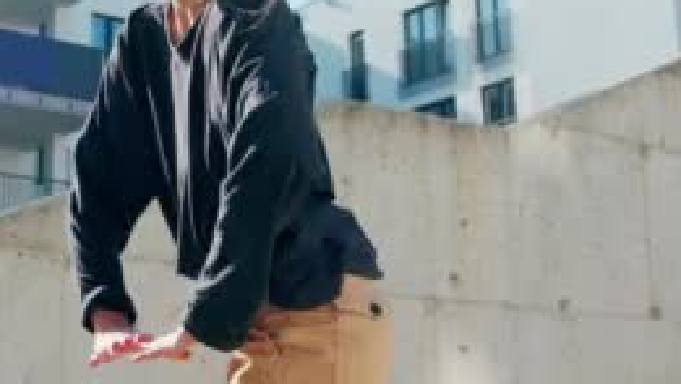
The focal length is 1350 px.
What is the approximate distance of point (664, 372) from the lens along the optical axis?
793 cm

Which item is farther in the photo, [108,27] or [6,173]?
[108,27]

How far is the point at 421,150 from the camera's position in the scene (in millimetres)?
6941

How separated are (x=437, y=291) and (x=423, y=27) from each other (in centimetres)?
3128

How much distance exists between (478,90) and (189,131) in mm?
34029

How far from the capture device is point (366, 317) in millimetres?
2167

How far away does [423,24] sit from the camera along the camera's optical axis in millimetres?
37729

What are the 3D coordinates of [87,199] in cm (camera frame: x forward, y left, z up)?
(238, 45, -1)

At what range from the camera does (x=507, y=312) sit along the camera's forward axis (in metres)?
7.18

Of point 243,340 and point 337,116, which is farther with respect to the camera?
point 337,116

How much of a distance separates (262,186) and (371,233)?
186 inches

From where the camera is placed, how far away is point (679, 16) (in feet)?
86.8

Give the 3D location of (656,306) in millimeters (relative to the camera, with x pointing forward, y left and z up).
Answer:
(8042, -1819, -665)

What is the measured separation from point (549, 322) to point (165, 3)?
5.24 m

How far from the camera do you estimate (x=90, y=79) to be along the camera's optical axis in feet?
79.2

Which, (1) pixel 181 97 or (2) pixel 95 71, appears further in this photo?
(2) pixel 95 71

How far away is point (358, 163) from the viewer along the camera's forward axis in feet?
21.9

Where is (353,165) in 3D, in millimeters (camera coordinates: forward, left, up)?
(6640, -61, 128)

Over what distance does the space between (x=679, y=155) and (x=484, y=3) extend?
27.8 m

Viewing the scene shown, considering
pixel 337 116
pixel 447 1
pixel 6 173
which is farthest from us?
pixel 447 1

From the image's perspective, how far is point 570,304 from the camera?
7.53 meters

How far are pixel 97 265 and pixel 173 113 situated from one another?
0.98ft

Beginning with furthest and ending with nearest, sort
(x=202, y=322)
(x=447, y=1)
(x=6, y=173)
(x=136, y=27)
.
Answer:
(x=447, y=1)
(x=6, y=173)
(x=136, y=27)
(x=202, y=322)
